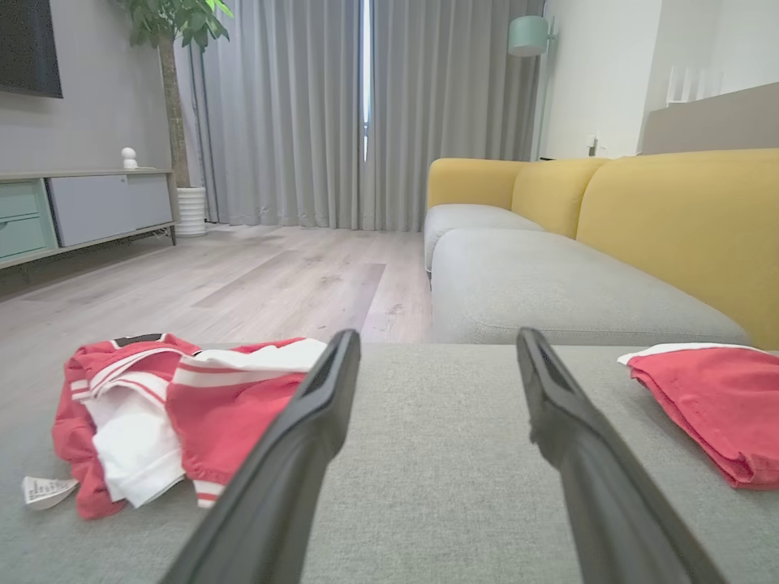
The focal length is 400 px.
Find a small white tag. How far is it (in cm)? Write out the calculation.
Position in the image: (47, 488)
Edge pixels: (23, 492), (69, 495)
Size in the image = √((69 − 23)² + (495 − 492)²) = 46 px
Actual size ≈ 2.6 cm
Distance = focal length × actual size ÷ size in the image = 400 × 2.6 ÷ 46 = 22.6 cm
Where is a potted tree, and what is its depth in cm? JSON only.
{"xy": [173, 97], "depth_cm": 274.2}
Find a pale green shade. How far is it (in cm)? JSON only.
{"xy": [529, 35], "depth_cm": 281.7}
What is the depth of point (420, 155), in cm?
359.3
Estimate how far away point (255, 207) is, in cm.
365.0
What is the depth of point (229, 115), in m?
3.402
